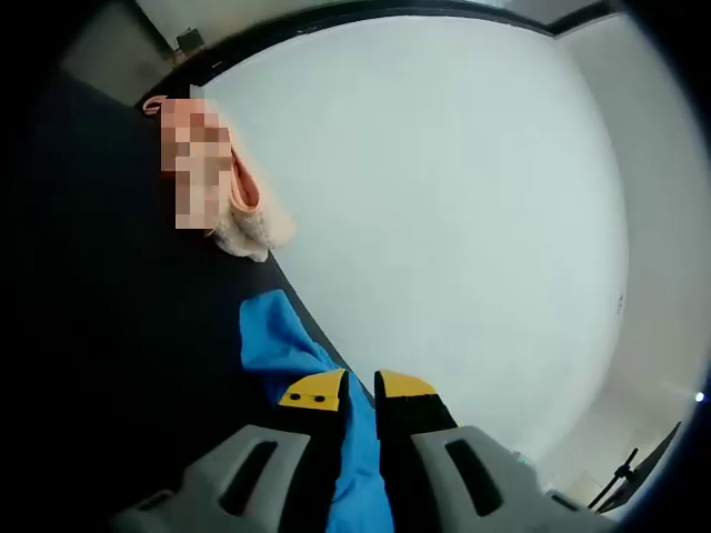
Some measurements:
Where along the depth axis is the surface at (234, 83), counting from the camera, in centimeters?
The surface at (234, 83) lies at roughly 29.7 centimeters from the camera.
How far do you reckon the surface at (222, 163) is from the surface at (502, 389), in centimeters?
distance from the surface at (222, 163) to the surface at (502, 389) is roughly 83.4 centimeters
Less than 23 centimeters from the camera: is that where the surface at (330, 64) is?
No
